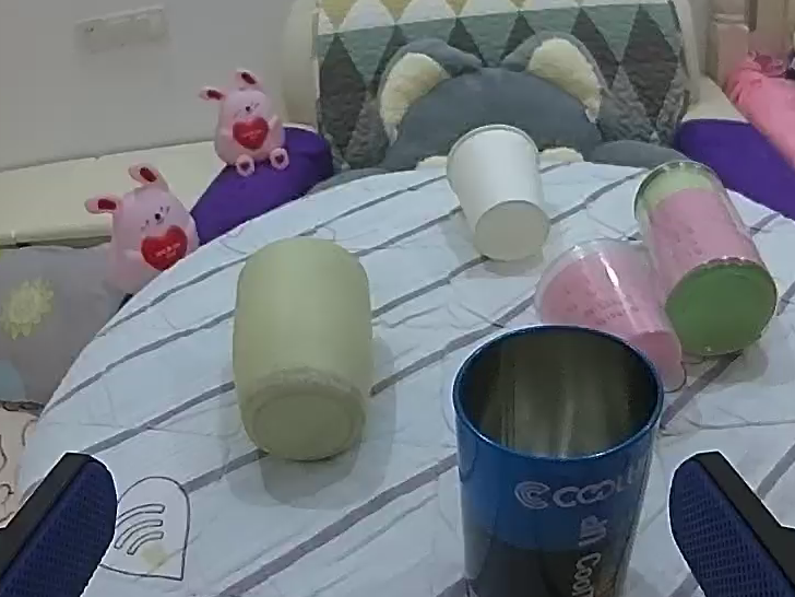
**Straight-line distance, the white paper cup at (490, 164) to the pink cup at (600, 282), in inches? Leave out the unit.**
6.5

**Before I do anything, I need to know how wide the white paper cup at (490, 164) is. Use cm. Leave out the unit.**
5.8

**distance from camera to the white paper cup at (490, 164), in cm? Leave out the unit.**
46.6

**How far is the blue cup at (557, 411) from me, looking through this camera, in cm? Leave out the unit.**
23.1

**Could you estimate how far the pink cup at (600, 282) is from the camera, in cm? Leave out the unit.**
32.6

